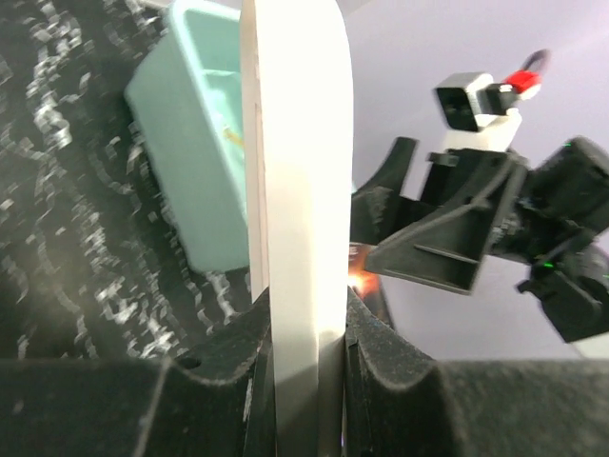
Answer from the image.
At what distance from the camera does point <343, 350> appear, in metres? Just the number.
0.096
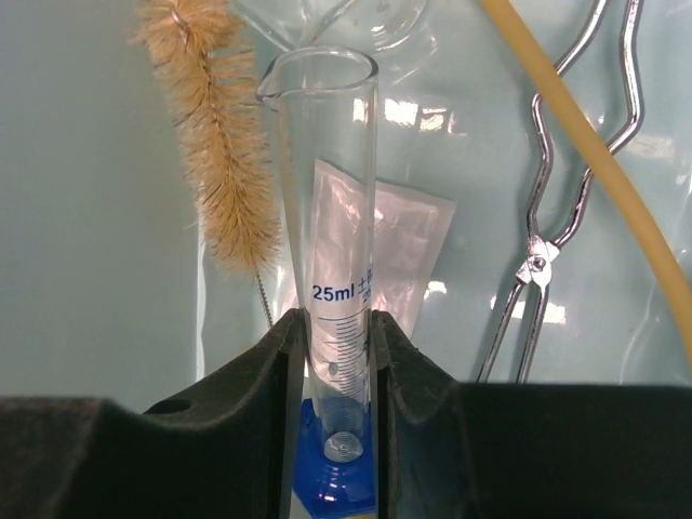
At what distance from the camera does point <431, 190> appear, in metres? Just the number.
0.182
